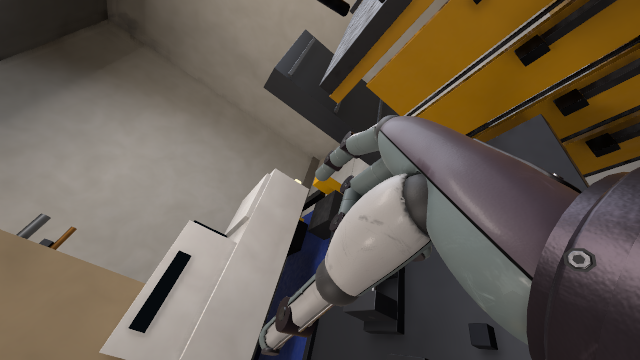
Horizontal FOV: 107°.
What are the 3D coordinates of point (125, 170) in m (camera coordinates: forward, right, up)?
(3.172, -2.597, 0.127)

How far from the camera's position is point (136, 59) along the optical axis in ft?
12.976

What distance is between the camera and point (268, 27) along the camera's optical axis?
349.0 cm

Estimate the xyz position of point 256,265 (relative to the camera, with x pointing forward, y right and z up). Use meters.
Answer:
(2.043, -0.546, -0.735)

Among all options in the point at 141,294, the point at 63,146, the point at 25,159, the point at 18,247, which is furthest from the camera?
the point at 63,146

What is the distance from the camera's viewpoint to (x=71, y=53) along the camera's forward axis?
134.89 inches

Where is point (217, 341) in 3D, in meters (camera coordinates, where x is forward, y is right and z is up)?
(1.665, -0.718, -1.132)

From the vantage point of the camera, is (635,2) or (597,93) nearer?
(635,2)

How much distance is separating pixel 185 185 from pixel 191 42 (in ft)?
7.894

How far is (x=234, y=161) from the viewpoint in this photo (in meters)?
4.161

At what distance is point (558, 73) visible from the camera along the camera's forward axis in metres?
0.742

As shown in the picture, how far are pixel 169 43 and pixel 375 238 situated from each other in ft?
17.342

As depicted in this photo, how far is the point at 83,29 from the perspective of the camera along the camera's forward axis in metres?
3.674

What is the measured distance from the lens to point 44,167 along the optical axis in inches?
107.53

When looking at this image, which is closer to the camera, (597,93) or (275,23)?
(597,93)

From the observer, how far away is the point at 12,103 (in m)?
2.817

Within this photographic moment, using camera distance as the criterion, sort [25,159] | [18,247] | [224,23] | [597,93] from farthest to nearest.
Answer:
[224,23] > [25,159] > [18,247] > [597,93]

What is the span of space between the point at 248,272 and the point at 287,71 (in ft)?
5.532

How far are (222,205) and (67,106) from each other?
2.326 m

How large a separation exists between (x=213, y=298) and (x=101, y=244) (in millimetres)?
1966

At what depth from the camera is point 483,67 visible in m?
0.782

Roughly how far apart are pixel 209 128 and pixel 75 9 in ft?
7.594

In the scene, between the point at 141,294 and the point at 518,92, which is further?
the point at 141,294
